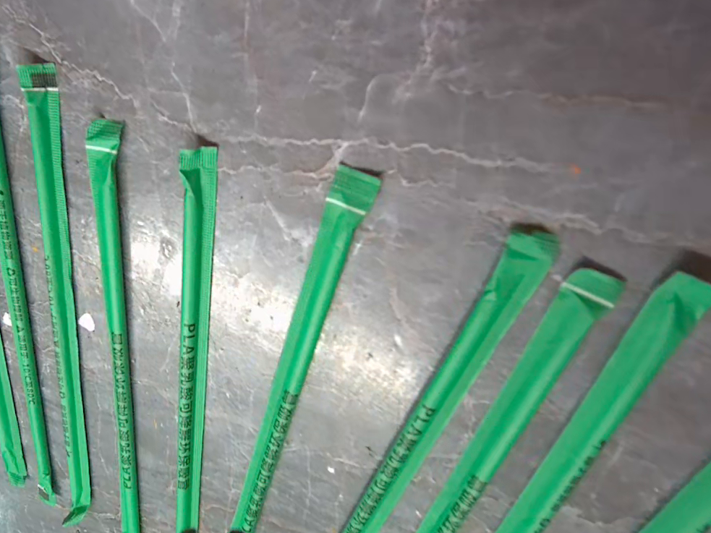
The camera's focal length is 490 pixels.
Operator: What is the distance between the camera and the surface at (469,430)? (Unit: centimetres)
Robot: 20 cm or so.
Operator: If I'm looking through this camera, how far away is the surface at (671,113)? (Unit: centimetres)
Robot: Approximately 16 cm.
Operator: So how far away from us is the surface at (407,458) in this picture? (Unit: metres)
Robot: It's about 0.20 m away.
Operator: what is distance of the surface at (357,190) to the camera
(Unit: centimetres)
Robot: 17 cm or so.
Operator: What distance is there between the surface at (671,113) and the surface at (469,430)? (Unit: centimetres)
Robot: They're about 11 cm apart.
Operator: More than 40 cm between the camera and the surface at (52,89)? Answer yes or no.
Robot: No.
